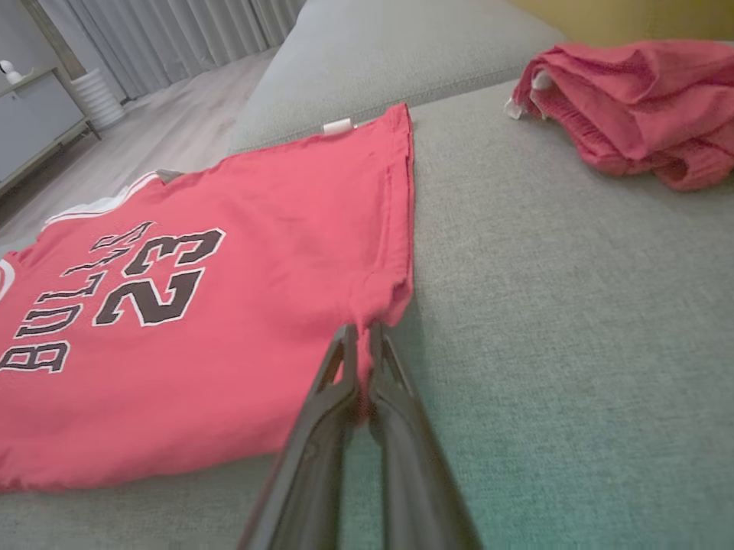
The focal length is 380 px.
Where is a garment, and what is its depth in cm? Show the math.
Location: (686, 109)
Edge pixels: (678, 41), (685, 190)
Span in the image = √((685 − 678)² + (190 − 41)²) = 149 px
True span ≈ 6.9 cm
Depth = focal length × true span ÷ span in the image = 380 × 6.9 ÷ 149 = 17.6 cm
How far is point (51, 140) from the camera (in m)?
2.22
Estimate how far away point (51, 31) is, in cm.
248.4
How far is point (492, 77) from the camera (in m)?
0.49
